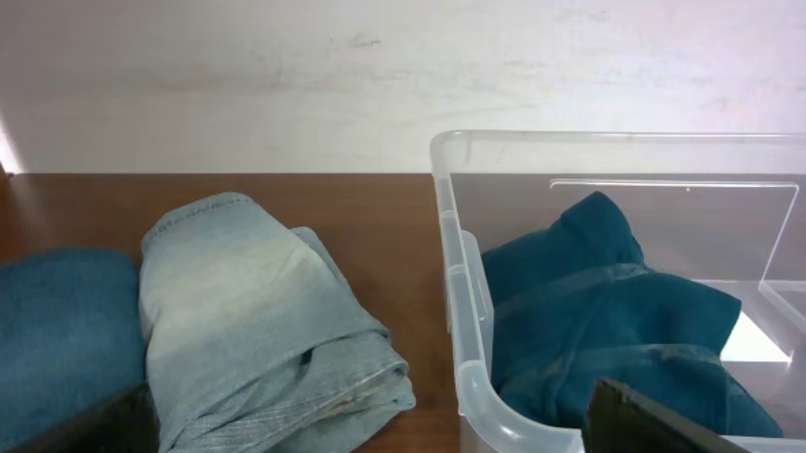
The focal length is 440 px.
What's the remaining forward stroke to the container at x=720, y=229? Close to 26.9cm.
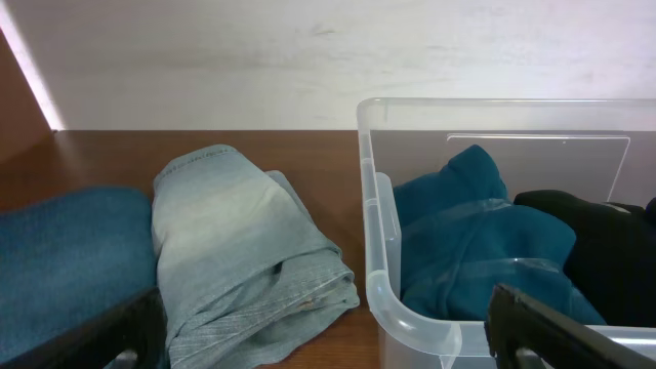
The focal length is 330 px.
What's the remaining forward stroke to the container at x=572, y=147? Close to 26.8cm.
